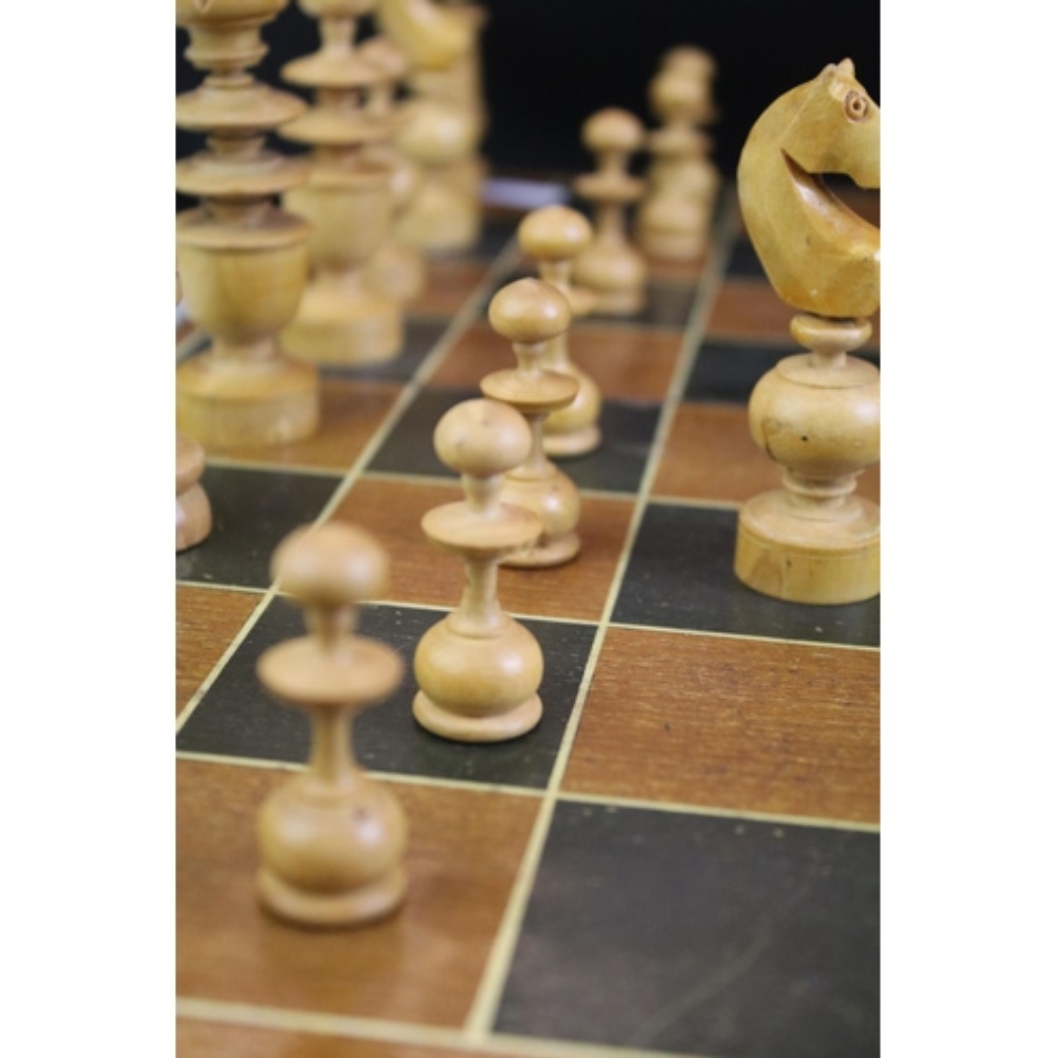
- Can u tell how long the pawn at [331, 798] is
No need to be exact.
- 2 in
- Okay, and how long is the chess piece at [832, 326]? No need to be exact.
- 3 in
